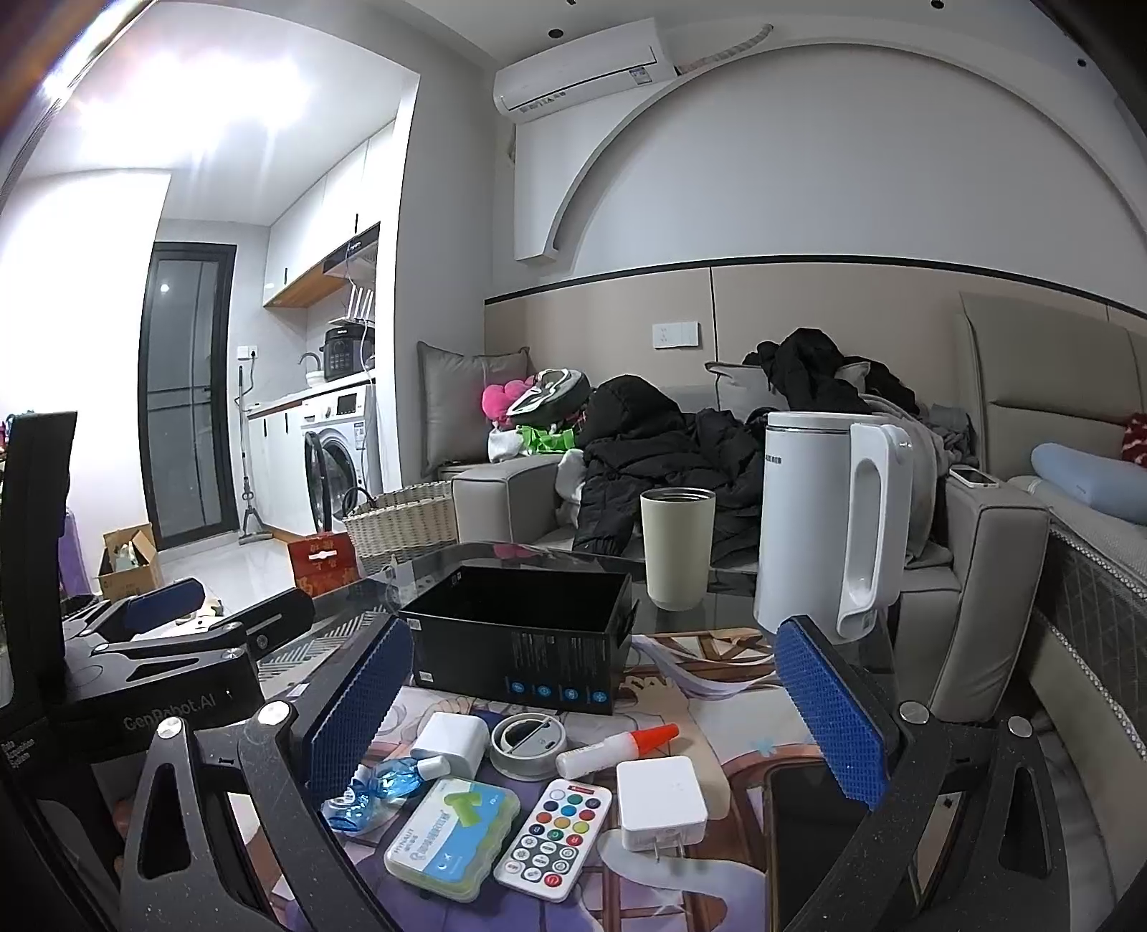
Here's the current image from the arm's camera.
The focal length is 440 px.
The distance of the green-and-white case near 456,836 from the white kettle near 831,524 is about 376 millimetres.
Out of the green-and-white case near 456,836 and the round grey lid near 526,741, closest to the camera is the green-and-white case.
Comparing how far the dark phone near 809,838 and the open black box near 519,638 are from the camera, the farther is the open black box.
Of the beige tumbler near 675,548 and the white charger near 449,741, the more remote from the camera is the beige tumbler.
